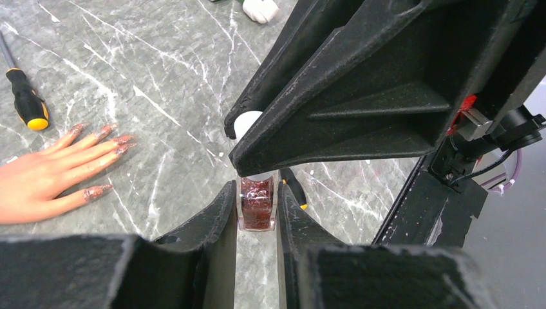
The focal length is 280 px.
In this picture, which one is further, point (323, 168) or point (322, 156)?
point (323, 168)

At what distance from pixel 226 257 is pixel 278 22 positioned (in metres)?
0.569

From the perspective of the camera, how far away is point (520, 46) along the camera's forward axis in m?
0.084

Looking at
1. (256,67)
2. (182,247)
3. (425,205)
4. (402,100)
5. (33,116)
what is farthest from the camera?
(256,67)

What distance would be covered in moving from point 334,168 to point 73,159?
0.364m

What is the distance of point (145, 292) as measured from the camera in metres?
0.035

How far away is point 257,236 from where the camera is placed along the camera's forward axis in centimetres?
37.8

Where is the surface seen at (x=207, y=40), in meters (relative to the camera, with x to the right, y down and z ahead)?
(-0.119, -0.210, 0.504)

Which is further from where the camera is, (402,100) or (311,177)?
(311,177)

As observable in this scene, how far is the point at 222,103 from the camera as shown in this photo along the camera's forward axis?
0.455 metres

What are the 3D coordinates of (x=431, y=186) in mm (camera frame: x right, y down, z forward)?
(274, 52, 474)

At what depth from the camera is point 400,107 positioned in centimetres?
9.5

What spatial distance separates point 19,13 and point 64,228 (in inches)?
14.45

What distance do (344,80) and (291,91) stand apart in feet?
0.057

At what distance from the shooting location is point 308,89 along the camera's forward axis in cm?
8.7

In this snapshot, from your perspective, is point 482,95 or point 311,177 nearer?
point 482,95

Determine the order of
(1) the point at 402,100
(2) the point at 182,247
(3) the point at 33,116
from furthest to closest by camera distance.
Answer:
(3) the point at 33,116 → (1) the point at 402,100 → (2) the point at 182,247

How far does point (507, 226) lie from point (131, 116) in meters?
0.644

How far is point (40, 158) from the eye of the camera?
0.332 m

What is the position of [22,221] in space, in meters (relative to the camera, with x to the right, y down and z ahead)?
(-0.280, 0.073, 0.309)

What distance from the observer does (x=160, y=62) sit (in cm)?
46.1

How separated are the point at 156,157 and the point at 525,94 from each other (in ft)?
1.277

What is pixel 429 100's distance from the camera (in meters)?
0.095
